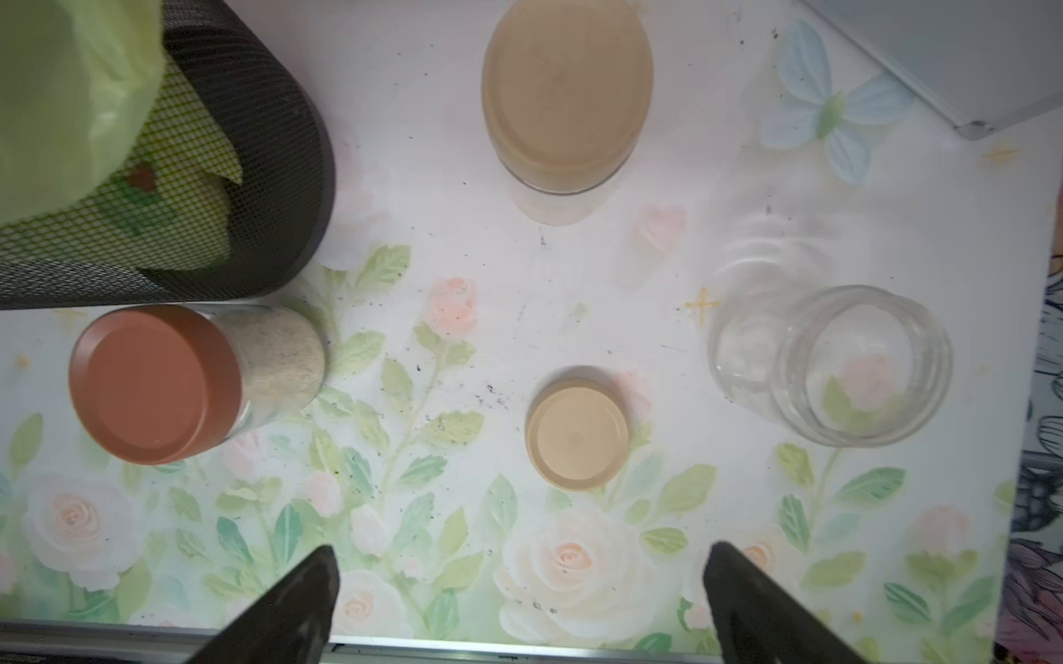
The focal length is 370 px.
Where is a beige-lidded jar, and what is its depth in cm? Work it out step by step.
Position in the image: (566, 97)
Opposite edges: (481, 97), (651, 97)
Apparent size = 651 - 481 = 170 px
Actual size ~ 8.2 cm
Depth = focal length * actual size / apparent size = 370 * 8.2 / 170 = 17.8 cm
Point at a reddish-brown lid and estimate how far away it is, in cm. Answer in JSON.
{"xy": [155, 385], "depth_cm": 19.8}
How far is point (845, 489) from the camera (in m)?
0.312
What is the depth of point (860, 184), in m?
0.284
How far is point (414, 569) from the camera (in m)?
0.331
